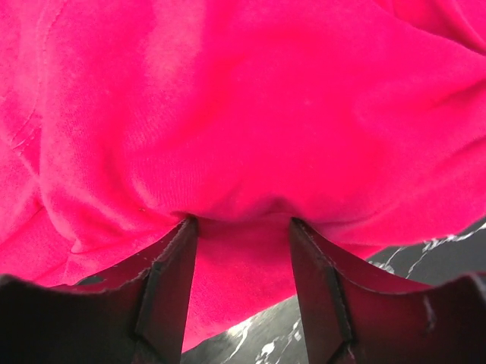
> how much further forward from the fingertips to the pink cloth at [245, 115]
0.023 metres.
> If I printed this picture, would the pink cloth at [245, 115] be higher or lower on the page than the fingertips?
Higher.
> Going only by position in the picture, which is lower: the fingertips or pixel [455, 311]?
Pixel [455, 311].
